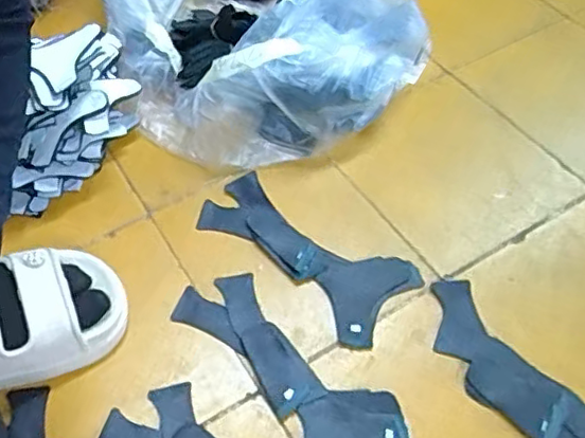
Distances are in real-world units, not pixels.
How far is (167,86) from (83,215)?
173mm

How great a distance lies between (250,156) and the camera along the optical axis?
2.211 ft

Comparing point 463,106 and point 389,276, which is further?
point 463,106

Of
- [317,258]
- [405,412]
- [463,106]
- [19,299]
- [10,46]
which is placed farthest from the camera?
[463,106]

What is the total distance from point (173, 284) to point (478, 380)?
0.868ft

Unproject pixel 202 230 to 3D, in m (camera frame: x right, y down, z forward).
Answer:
(-0.089, 0.011, 0.632)

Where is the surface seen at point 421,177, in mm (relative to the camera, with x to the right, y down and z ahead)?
(126, -45, 684)

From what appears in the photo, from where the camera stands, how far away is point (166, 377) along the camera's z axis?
549 mm

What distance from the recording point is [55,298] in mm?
507

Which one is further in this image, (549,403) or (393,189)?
(393,189)

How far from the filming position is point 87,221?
619 mm

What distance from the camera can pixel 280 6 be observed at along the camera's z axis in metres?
0.601

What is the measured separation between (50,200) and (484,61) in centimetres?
51.4

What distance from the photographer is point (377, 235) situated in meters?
0.642

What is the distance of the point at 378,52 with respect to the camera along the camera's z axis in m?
0.678

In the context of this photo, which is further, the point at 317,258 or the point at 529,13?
the point at 529,13

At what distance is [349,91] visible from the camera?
642 mm

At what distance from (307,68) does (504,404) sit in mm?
327

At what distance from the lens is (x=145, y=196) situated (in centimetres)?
64.6

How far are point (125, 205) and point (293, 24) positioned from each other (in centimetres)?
24.5

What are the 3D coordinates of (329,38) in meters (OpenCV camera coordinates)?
(0.036, -0.182, 0.648)

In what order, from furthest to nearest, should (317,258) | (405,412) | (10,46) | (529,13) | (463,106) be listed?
(529,13), (463,106), (317,258), (405,412), (10,46)

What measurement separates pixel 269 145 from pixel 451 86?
229mm
